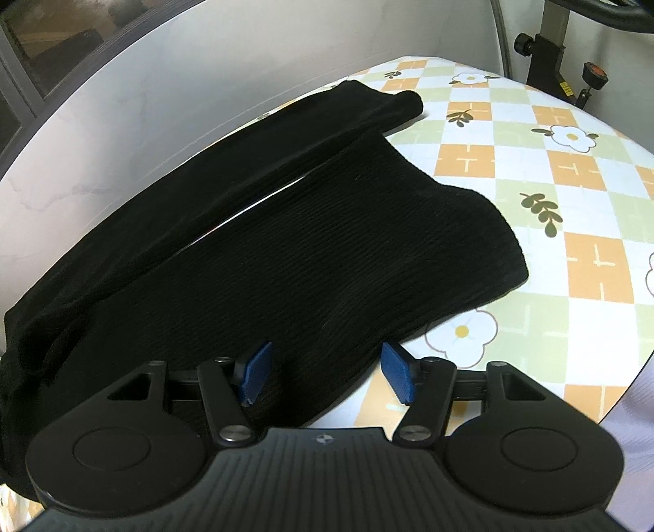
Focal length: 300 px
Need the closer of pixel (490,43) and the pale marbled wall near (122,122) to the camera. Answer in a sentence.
Out of pixel (490,43) and the pale marbled wall near (122,122), closest to the camera is the pale marbled wall near (122,122).
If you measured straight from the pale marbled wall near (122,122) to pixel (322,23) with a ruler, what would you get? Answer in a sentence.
A string stretched from the pale marbled wall near (122,122) to pixel (322,23) would measure 51.3 centimetres.
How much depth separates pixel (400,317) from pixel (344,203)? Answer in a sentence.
Subtracting the depth of pixel (400,317) from that of pixel (344,203) gives 7.9 centimetres.
